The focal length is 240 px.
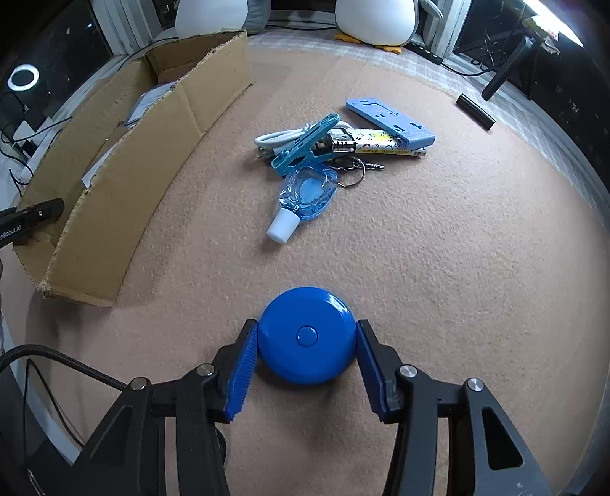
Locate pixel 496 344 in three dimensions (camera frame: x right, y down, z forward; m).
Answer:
(0.134, 0.057, 0.119)

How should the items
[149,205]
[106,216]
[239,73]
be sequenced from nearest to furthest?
[106,216]
[149,205]
[239,73]

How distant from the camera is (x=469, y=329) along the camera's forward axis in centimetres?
12.3

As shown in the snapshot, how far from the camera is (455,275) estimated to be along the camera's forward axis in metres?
0.133

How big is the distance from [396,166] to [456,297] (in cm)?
10.2

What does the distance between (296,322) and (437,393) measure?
7.2 cm

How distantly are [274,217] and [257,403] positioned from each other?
0.111 m

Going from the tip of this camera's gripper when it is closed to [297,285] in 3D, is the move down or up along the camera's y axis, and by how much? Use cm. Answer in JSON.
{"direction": "up", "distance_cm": 2.5}

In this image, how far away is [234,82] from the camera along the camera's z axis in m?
0.157

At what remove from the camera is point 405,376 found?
0.234 ft

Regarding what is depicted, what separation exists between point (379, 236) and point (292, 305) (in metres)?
0.069

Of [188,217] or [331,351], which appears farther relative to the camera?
[188,217]

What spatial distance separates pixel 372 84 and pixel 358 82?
0.015 m

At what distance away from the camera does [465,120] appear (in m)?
0.180

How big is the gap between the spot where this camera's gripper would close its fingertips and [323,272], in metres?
0.034

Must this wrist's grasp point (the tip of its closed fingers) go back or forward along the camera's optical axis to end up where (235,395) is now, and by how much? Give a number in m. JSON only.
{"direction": "back", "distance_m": 0.057}

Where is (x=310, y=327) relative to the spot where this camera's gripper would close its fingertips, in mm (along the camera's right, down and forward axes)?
(1, -6, -18)

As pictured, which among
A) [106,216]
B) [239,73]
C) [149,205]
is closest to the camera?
[106,216]

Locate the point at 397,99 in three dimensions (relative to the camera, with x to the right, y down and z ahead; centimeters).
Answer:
(9.2, -16.7, 18.2)

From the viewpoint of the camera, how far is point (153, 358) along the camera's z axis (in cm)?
11.8

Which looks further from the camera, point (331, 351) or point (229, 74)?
point (229, 74)

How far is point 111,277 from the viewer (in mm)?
117

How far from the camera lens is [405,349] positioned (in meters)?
0.121

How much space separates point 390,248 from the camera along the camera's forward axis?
138 mm

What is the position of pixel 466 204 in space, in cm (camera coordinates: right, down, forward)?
(12.5, -4.7, 14.8)
